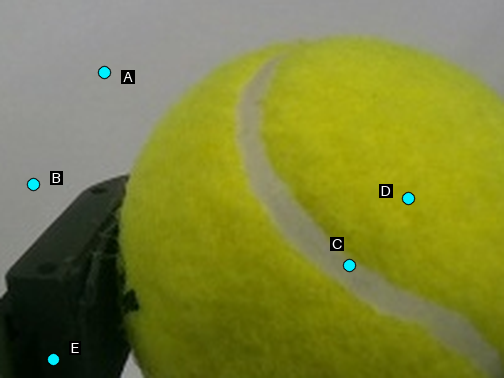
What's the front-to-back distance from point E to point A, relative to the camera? 17.7cm.
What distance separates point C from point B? 19.8cm.
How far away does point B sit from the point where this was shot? 22.2cm.
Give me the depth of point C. 4.9cm.
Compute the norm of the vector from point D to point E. 5.0cm.
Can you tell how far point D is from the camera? 5.0cm.
